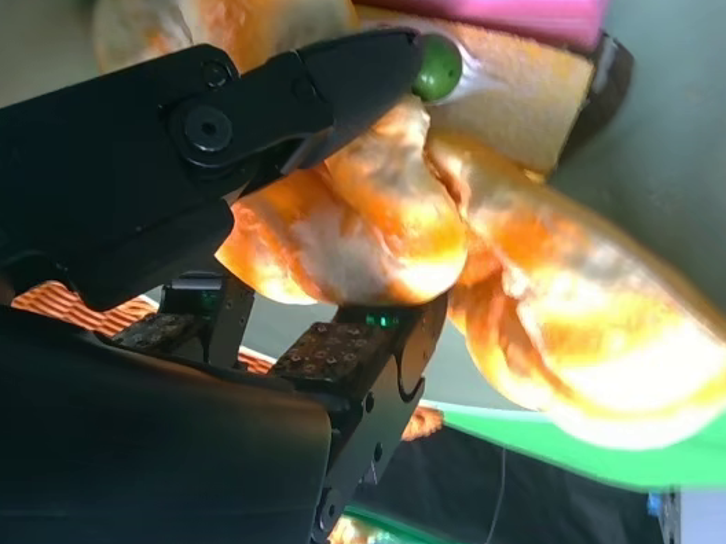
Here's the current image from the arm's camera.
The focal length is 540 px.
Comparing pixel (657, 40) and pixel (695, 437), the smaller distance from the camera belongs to pixel (657, 40).
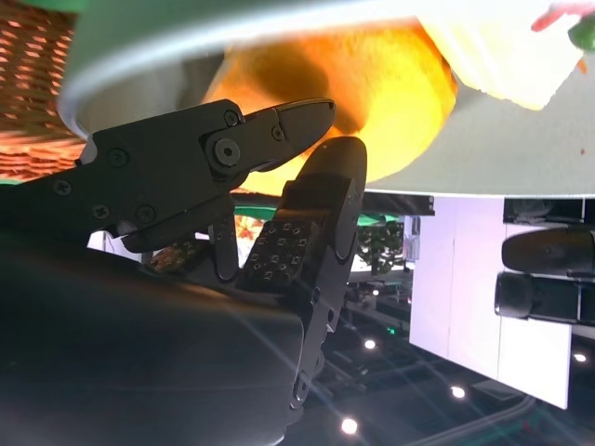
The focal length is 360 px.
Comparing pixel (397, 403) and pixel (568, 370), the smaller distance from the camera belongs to pixel (568, 370).
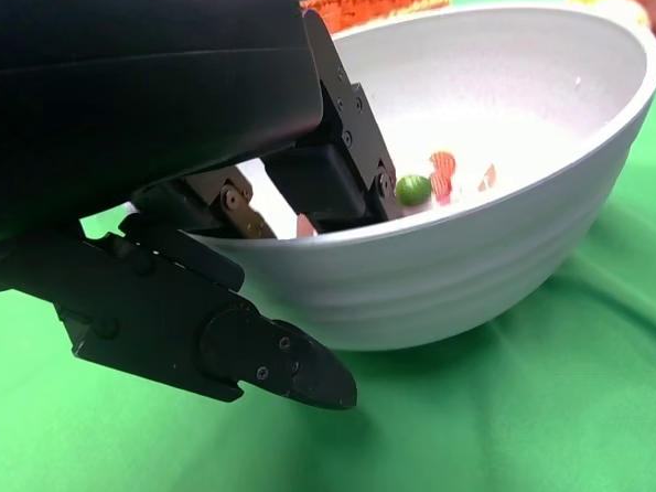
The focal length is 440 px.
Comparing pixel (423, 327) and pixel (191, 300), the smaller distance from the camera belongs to pixel (191, 300).
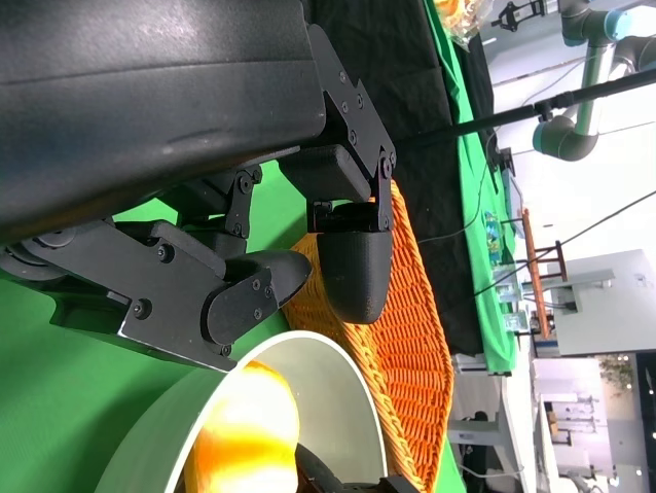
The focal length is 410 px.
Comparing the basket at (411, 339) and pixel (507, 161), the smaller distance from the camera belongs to the basket at (411, 339).
